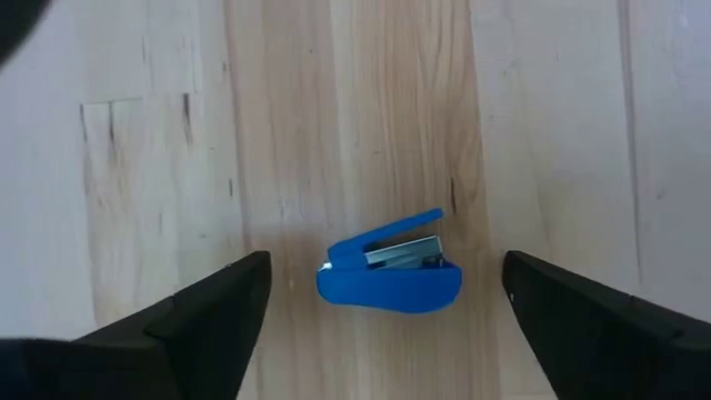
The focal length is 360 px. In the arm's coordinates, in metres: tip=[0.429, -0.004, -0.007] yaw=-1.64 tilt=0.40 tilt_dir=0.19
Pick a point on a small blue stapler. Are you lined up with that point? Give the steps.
Small blue stapler: at (389, 273)
Spot straight below the gripper: (391, 266)
Offset right in the image: about 0.000 m
Offset up in the image: about 0.000 m
Image right, in the arm's axes = (cos(yaw), sin(yaw)) = (cos(-1.64), sin(-1.64)) = (-0.069, -0.998)
Image up, in the arm's axes = (-sin(yaw), cos(yaw)) = (0.998, -0.069)
Move = offset right * image right + offset up * image up = 0.000 * (-0.069, -0.998) + 0.000 * (0.998, -0.069) = (0.000, 0.000) m
Goal = tip + move = (0.429, -0.004) + (0.000, 0.000) = (0.429, -0.004) m
Length of the move = sqrt(0.000^2 + 0.000^2) = 0.000 m
Lined up (within 0.02 m)? 0.000 < 0.02, so yes
